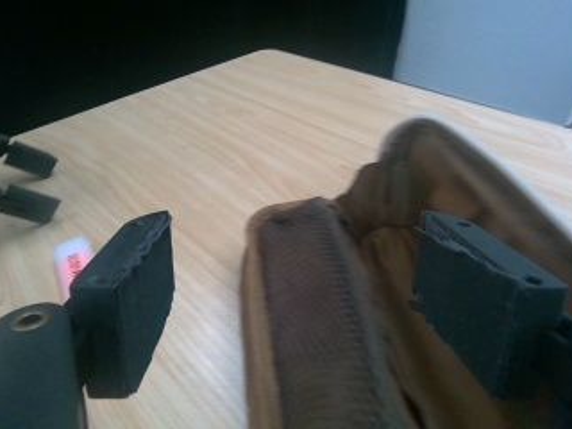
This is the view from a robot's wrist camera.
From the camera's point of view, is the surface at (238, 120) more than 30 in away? No
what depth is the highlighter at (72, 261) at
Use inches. I'd say 10.6 in.
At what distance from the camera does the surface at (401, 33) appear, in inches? Its depth is about 70.4 in.
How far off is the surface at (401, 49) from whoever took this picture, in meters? It's roughly 1.814 m from the lens.
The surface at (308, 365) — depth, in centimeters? It's roughly 16.8 cm from the lens.
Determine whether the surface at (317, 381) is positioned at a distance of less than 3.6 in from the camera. No
